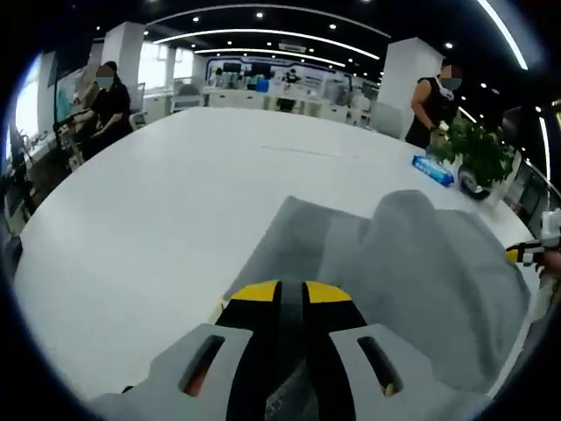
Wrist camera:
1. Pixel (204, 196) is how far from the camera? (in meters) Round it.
around 0.23 meters
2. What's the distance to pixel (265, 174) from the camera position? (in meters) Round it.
around 0.31 meters
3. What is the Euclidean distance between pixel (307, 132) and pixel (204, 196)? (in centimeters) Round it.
around 47 centimeters
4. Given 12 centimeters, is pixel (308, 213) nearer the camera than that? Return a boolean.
false
